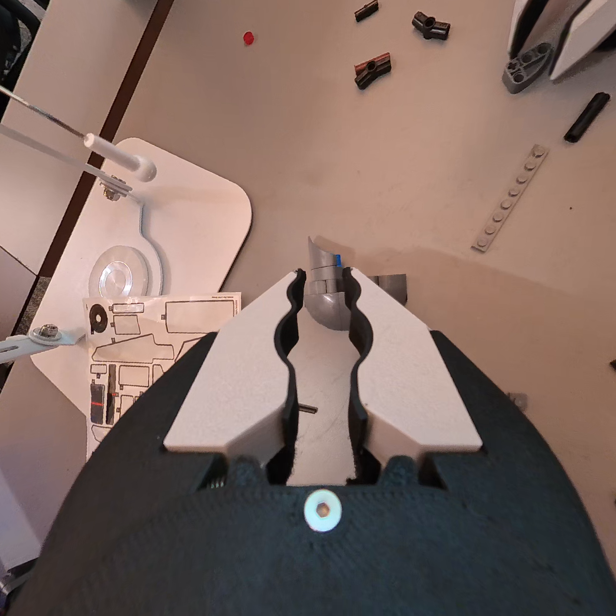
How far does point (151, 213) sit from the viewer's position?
255 millimetres

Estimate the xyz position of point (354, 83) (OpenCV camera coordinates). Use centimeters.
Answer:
(3.3, -15.5, 20.1)

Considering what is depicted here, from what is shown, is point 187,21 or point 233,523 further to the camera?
point 187,21

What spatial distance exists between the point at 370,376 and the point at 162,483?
1.98 inches

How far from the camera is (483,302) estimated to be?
6.48 inches

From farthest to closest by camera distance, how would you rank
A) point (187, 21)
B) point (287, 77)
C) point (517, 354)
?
point (187, 21) > point (287, 77) > point (517, 354)

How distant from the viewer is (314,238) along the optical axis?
0.673 ft

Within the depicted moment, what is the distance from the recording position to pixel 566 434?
0.482 ft

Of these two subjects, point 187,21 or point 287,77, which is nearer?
point 287,77

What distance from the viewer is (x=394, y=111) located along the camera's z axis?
190mm

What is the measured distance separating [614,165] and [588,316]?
8.0cm

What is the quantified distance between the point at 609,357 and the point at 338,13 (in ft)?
0.908

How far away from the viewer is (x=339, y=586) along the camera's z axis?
0.137 feet

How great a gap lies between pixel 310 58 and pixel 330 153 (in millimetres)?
77

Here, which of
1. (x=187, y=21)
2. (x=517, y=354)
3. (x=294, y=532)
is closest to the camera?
(x=294, y=532)

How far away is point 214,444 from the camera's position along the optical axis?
0.212 feet

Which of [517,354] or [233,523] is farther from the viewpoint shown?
[517,354]

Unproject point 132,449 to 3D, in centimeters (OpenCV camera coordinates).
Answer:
(-3.6, 2.9, 6.5)

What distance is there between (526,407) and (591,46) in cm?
17.9

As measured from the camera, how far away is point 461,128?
17.4 cm

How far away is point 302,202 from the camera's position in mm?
210

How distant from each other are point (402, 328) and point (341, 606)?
2.67 inches

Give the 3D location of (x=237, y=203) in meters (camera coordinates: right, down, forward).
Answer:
(-0.052, -0.079, 0.226)
